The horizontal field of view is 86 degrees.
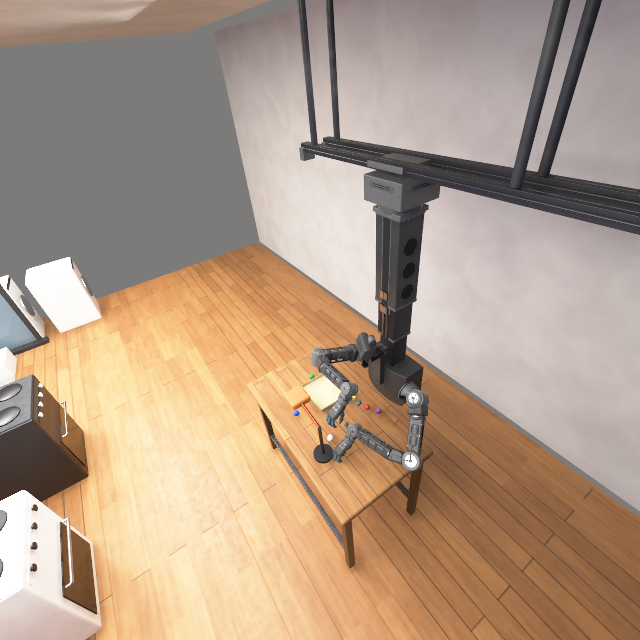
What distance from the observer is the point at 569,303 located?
228.4cm

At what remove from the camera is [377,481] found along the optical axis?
1.963 metres

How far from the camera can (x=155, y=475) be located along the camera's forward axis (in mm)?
3040

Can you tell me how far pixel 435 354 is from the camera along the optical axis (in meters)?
3.668

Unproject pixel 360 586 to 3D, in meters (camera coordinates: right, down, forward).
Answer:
(0.269, 1.773, 2.275)

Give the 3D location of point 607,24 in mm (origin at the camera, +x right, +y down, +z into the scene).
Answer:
(1357, -1395, 1614)

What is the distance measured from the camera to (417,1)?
2305mm

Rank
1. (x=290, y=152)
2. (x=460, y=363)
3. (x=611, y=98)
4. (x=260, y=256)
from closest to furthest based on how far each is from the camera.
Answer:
(x=611, y=98) < (x=460, y=363) < (x=290, y=152) < (x=260, y=256)

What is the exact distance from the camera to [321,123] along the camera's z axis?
3677 mm

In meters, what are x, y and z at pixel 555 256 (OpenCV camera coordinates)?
(1.540, -0.415, 2.236)

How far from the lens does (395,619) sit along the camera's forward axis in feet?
6.982

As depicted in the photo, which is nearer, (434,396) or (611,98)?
(611,98)

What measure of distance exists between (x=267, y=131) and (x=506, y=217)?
142.33 inches

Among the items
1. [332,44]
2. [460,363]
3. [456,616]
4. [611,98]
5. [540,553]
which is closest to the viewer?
[332,44]

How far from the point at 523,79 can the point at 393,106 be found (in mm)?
1073

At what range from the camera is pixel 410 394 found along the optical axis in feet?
6.235

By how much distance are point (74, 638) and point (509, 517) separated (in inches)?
117.54

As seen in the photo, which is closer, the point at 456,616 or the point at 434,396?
the point at 456,616

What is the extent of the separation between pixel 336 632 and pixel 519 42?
3640mm

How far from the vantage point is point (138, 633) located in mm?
2190

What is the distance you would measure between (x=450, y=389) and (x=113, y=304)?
16.640 ft

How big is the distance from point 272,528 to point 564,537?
2.081 m

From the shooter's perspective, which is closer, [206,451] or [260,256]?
[206,451]
